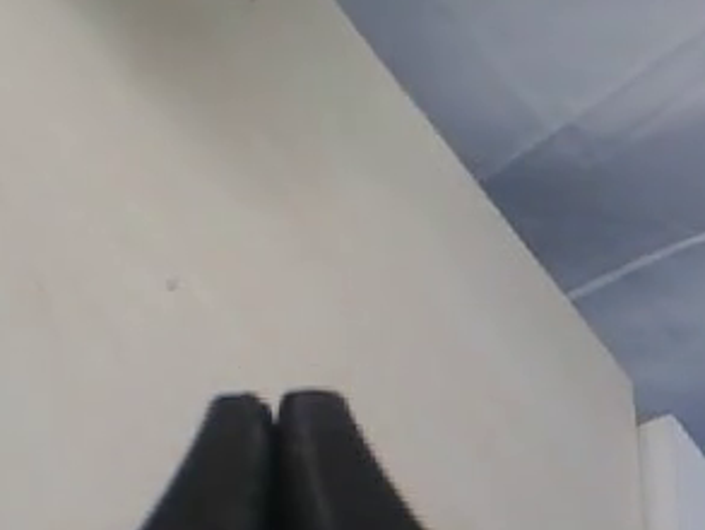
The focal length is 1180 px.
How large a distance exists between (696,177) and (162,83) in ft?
1.453

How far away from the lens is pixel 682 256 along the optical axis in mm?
833

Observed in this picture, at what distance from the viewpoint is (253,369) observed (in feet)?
1.444

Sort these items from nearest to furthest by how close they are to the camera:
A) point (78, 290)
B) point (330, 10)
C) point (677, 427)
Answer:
point (78, 290), point (330, 10), point (677, 427)

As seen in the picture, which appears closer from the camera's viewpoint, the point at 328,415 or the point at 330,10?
the point at 328,415

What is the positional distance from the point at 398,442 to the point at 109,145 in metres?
0.175

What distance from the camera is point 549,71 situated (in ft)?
2.585

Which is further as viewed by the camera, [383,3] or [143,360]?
[383,3]

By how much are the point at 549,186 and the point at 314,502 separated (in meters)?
0.753

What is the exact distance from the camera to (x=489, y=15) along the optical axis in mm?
778

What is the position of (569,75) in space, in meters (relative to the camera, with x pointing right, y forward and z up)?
(0.143, 0.787, 0.125)

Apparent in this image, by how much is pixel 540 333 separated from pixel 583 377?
1.69 inches

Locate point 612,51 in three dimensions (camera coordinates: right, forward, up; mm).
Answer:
(168, 772, 138)

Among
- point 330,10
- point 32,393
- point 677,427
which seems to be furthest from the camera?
point 677,427

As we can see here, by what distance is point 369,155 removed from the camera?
62.0 centimetres

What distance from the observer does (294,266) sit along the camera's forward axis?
0.501 meters

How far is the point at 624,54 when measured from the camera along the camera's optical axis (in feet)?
2.531

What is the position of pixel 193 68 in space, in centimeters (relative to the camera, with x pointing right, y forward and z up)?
(-7.0, 51.2, 8.6)

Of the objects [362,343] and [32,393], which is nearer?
[32,393]

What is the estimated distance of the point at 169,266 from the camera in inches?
16.80

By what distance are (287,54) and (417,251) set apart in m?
0.121

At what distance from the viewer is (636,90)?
30.77 inches

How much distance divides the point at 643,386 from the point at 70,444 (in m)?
0.615
